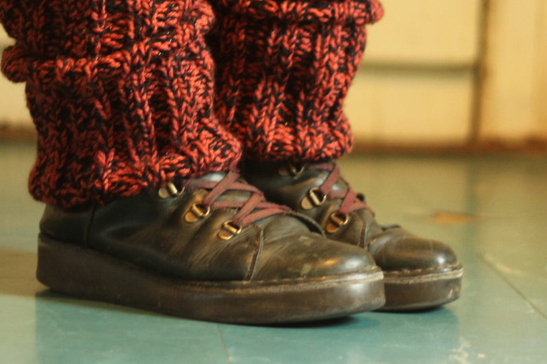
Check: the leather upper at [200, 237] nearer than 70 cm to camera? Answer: nope
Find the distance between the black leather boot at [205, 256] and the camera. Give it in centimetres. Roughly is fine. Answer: That's 104 cm.
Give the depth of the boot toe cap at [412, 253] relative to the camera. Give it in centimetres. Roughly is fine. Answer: Its depth is about 109 cm.
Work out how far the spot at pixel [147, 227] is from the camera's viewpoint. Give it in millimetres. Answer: It's roughly 1067 mm from the lens.
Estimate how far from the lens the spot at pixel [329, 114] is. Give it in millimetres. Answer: Maybe 1156 mm.
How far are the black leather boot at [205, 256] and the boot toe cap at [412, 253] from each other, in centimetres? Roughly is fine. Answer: About 17 cm, straight-line.
